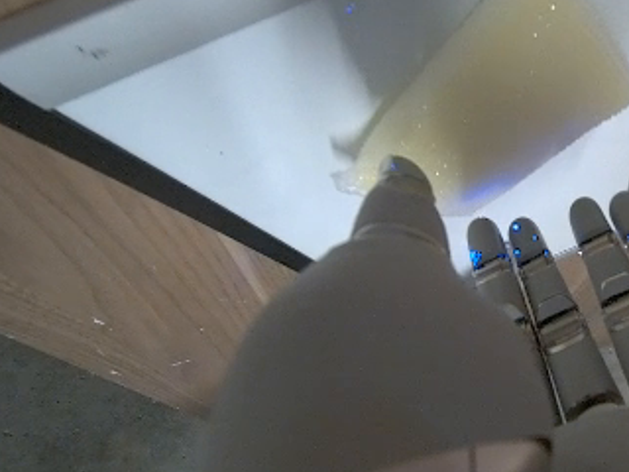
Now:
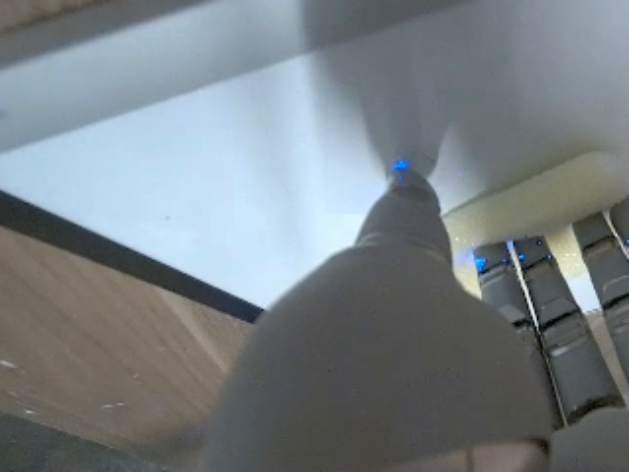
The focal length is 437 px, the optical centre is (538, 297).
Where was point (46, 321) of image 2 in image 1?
[130, 276]
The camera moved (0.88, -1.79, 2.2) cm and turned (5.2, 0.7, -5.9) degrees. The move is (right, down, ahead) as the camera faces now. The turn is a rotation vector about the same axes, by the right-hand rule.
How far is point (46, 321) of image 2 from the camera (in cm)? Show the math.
In image 1: (130, 276)
Lens distortion: small
Without the rotation = (130, 276) rotated by (-5.2, -0.7, 5.9) degrees = (124, 273)
Parallax in x = 124 - 46 = 78 px
Pixels from centre = 124 - 538 = -414 px
Depth = (focal length * move right - pixels from centre * move ahead) / parallax = (437 * 0.88 - (-414) * 2.2) / 78 = (384.56 - (-910.8)) / 78 = 1295.36 / 78 = 16.6 cm
